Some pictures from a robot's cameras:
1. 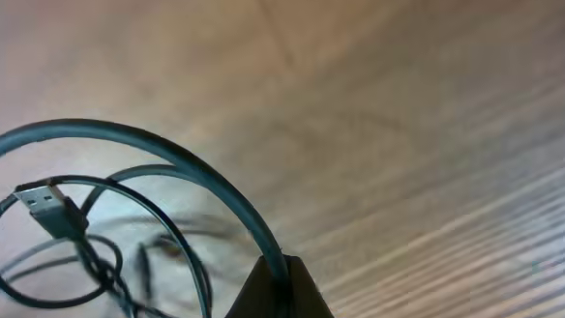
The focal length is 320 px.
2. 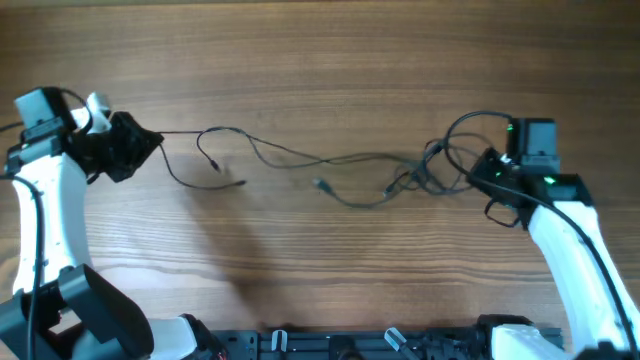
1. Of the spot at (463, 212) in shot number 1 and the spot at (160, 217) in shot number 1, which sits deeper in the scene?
spot at (160, 217) in shot number 1
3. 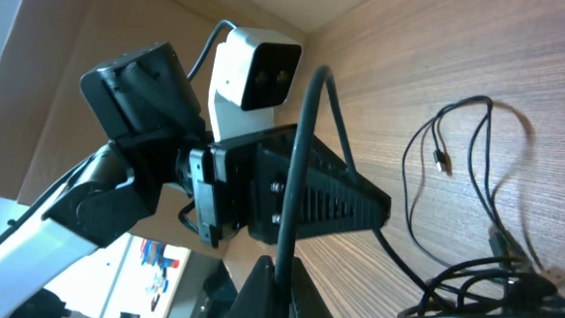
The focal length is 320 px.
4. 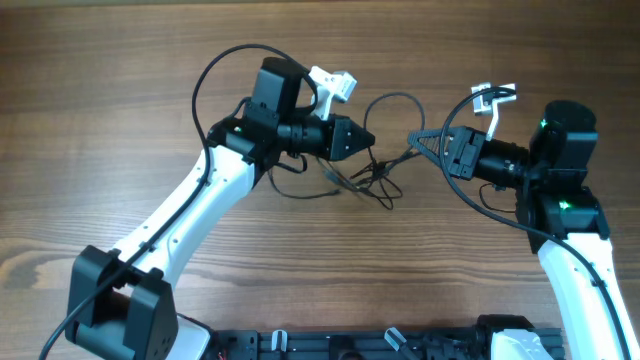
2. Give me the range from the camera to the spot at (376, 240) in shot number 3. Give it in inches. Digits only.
17.9
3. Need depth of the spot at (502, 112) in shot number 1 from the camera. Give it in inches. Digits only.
6.6
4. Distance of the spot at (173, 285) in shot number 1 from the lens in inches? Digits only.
8.2
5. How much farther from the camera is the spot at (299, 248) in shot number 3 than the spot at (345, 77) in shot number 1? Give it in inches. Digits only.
17.7
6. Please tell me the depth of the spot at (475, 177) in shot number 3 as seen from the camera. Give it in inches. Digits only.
13.9
